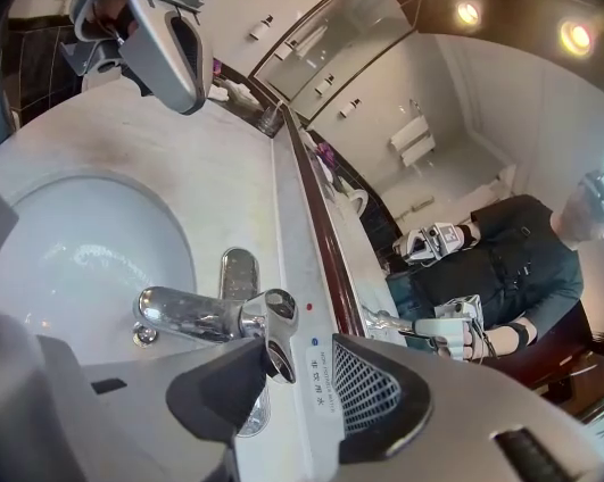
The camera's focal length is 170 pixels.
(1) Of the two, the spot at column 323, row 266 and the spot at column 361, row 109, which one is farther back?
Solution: spot at column 361, row 109
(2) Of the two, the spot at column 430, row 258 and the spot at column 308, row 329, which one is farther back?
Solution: spot at column 430, row 258
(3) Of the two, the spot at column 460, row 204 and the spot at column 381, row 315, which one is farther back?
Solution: spot at column 460, row 204
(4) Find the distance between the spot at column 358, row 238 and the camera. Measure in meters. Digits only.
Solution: 0.828
